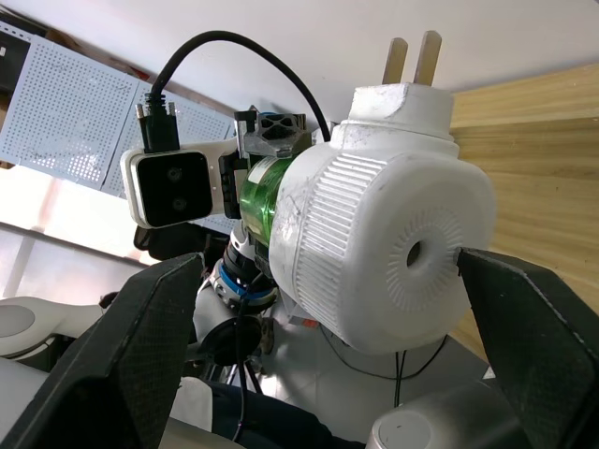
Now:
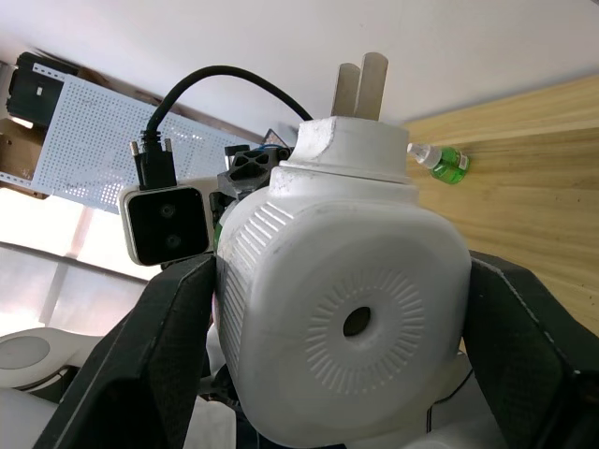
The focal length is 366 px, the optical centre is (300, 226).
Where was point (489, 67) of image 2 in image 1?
[478, 54]
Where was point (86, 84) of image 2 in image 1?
[55, 47]
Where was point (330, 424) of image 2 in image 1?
moved
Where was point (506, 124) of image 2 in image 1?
[491, 112]
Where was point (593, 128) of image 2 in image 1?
[574, 120]
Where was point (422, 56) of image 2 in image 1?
[414, 39]
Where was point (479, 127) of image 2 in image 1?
[465, 113]
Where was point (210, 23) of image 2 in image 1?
out of view
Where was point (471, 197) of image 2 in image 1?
hidden
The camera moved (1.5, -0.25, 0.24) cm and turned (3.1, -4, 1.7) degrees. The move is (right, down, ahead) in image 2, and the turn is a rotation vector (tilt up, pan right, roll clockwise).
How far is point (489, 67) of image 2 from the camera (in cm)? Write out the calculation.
Same point in image 1: (478, 54)
Lens distortion: small
With the camera's turn undone = (478, 54) rotated by (-3.1, 4, -1.7) degrees = (501, 66)
Disparity in x = 501 − 489 = 12 px
Pixels from centre = 501 − 300 = 201 px
Depth = (focal length × move right − pixels from centre × move ahead) / disparity = (366 × 1.5 − 201 × 0.24) / 12 = (549 − 48.24) / 12 = 500.76 / 12 = 41.7 cm
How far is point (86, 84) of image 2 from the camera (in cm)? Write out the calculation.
Same point in image 1: (55, 47)
Lens distortion: too large to triangulate
Depth ≈ 130.2 cm
